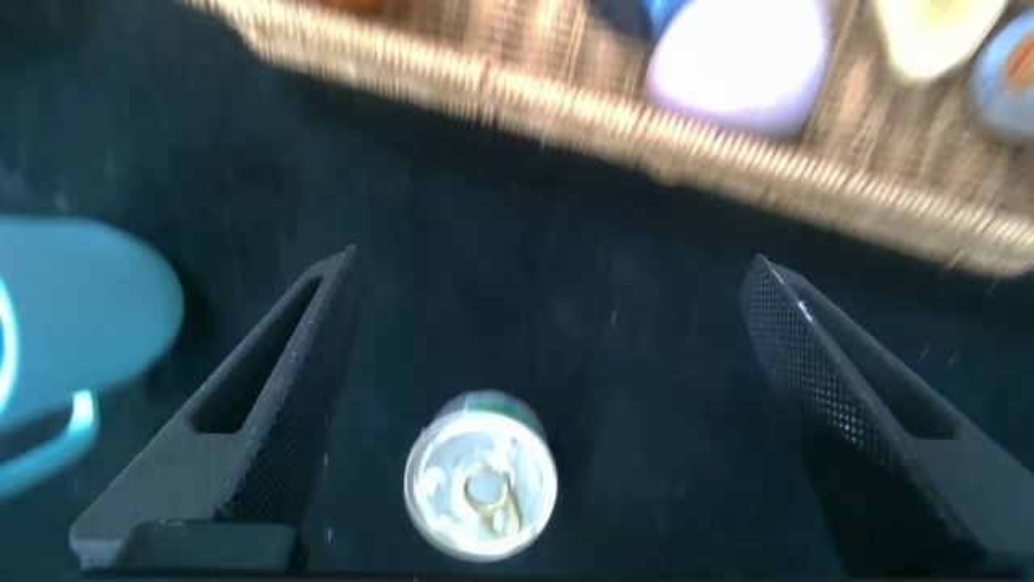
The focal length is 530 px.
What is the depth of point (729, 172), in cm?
20.6
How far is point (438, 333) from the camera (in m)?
0.255
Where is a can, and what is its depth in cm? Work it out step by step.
Position in the image: (479, 463)
Edges: (406, 476), (556, 476)
Apparent size = 556 - 406 = 150 px
Actual size: about 6.4 cm
Distance from the camera = focal length * actual size / apparent size = 530 * 6.4 / 150 = 22.6 cm
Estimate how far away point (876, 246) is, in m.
0.246
